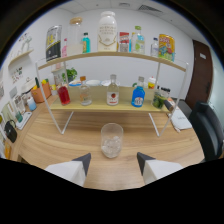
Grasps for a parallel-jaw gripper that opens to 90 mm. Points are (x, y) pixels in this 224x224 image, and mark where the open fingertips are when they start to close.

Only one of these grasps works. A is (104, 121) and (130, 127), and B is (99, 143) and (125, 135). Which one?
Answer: B

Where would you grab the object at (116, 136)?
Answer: [[98, 136], [125, 137]]

